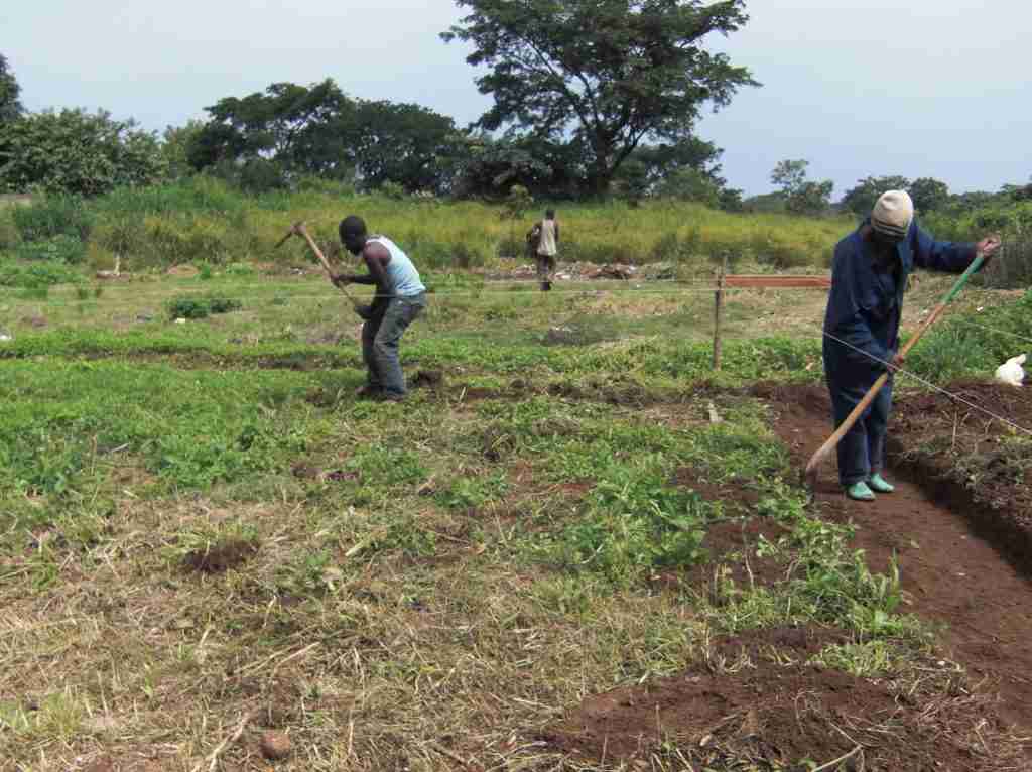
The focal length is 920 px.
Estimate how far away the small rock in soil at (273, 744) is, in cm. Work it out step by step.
Edges: (259, 745), (292, 745)
Real size ≈ 10.4 cm
Apparent size = 292 − 259 = 33 px
Distance from the camera = focal length × real size ÷ apparent size = 920 × 10.4 ÷ 33 = 289.9 cm
